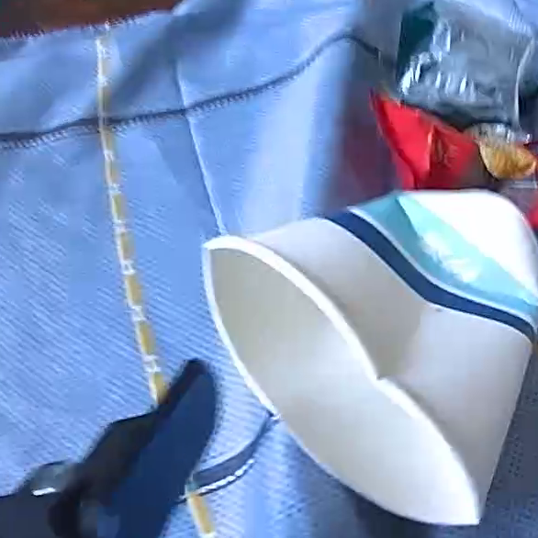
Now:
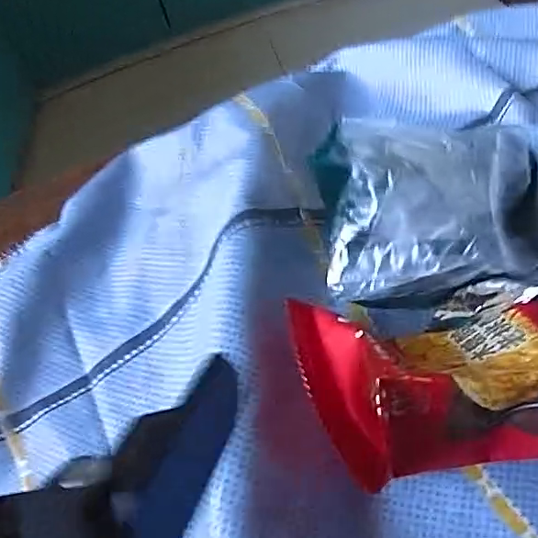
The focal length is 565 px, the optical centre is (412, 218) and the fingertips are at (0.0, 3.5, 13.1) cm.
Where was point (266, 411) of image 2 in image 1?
[343, 143]
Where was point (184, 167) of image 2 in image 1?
[296, 2]
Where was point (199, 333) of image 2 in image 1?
[296, 96]
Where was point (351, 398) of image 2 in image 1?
[403, 148]
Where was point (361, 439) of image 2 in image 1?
[408, 165]
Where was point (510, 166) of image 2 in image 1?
[532, 66]
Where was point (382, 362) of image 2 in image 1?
[433, 126]
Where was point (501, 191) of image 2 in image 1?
[522, 76]
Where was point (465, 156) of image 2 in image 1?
[511, 42]
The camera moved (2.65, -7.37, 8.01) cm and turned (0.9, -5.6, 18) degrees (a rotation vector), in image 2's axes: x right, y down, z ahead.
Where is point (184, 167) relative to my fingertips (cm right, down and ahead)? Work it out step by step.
Match in image 1: (296, 2)
Lens distortion: too large to triangulate
Depth by eye ~ 22.3 cm
Right of the camera ~ -9.5 cm
Down from the camera ~ -2.1 cm
Offset = (right, down, depth) - fingertips = (-9.5, -2.1, 22.3) - (0.0, 3.5, 13.1) = (-9.5, -5.6, 9.2) cm
Is that point where the fingertips would close? no
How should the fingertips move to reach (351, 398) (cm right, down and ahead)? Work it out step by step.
Match in image 1: (403, 148)
Lens distortion: small
With the camera's turn undone = (403, 148) rotated by (-0.9, 5.6, -18) degrees = (438, 154)
Shift in y = 154 - 398 = -244 px
Pixels from centre = 154 - 218 = -64 px
Depth = (focal length * move down - pixels from centre * move ahead) / shift = (565 * (-7.37) - (-64) * 8.01) / (-244) = (-4164.05 - (-512.64)) / (-244) = -3651.41 / (-244) = 15.0 cm
Right of the camera ~ -1.7 cm
Down from the camera ~ 5.0 cm
Offset = (right, down, depth) - fingertips = (-1.7, 5.0, 15.0) - (0.0, 3.5, 13.1) = (-1.7, 1.5, 1.9) cm
Is that point where the fingertips would close? no
